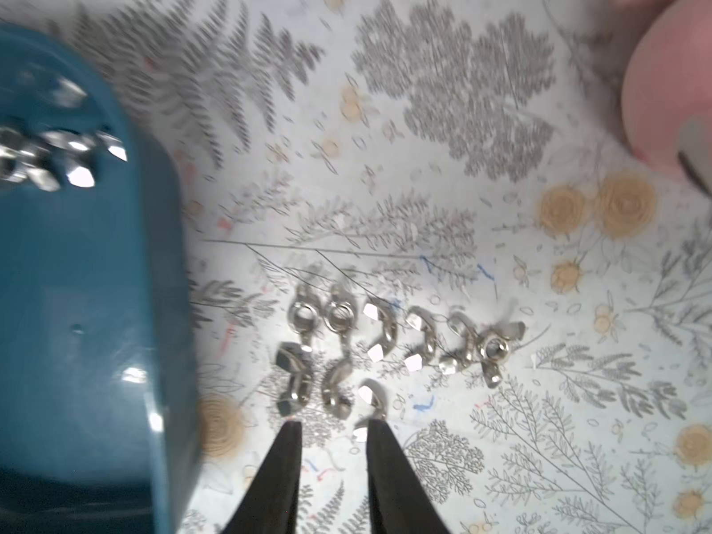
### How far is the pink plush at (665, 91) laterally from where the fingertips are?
Approximately 14.8 centimeters to the right.

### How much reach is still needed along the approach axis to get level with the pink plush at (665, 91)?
Still 9.1 centimeters.

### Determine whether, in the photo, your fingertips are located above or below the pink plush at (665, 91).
The fingertips appear below the pink plush at (665, 91) in the photo.

